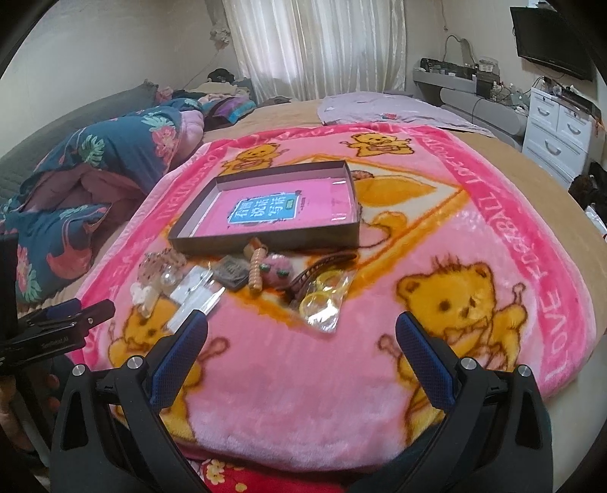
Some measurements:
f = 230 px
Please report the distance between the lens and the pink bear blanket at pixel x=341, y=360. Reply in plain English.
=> Its depth is about 7.9 in.
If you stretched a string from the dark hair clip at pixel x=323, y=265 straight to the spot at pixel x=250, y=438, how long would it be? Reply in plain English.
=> The distance is about 8.3 in.
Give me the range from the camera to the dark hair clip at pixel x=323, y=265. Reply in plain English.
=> The dark hair clip at pixel x=323, y=265 sits about 10.7 in away.
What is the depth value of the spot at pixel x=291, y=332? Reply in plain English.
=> I'd estimate 9.0 in.
